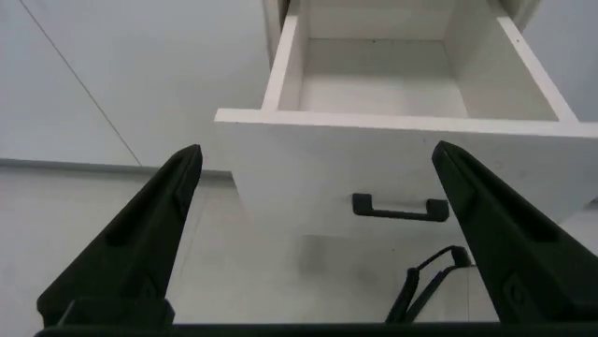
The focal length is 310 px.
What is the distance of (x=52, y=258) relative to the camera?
80.5 centimetres

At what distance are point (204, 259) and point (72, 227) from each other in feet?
1.364

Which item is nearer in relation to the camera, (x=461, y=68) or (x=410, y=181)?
(x=410, y=181)

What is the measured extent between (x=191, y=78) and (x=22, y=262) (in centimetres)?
71.7

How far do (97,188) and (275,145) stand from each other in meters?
0.863

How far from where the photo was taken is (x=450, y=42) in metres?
0.594

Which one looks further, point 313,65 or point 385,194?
point 313,65

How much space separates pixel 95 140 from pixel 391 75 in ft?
2.323

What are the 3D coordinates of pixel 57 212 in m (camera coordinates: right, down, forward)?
(-0.703, 0.121, 0.884)

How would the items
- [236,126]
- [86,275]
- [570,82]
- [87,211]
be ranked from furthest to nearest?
1. [87,211]
2. [570,82]
3. [236,126]
4. [86,275]

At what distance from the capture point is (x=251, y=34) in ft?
1.616

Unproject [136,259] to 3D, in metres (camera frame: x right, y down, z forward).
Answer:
(-0.040, 0.022, 0.076)

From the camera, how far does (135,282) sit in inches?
2.95

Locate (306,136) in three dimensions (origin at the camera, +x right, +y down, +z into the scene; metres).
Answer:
(0.007, -0.032, 0.276)

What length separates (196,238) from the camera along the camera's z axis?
2.603 ft

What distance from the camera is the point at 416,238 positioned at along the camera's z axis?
1.347 feet

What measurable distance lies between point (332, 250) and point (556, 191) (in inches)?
20.30

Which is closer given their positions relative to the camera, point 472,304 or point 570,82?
point 570,82

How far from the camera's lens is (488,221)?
0.097 metres

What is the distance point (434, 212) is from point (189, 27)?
459 millimetres

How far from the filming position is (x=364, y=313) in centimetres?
67.1

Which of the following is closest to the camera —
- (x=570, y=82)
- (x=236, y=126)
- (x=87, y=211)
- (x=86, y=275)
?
(x=86, y=275)

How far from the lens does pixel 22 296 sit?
0.755m
